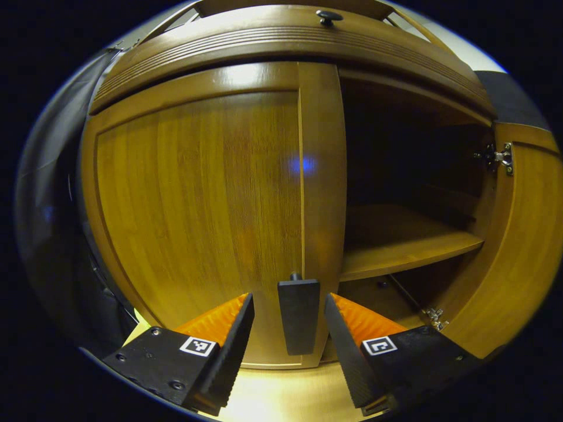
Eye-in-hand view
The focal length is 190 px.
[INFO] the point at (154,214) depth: 13.1 cm
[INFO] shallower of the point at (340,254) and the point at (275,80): the point at (275,80)
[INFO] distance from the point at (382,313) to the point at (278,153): 45.4 cm
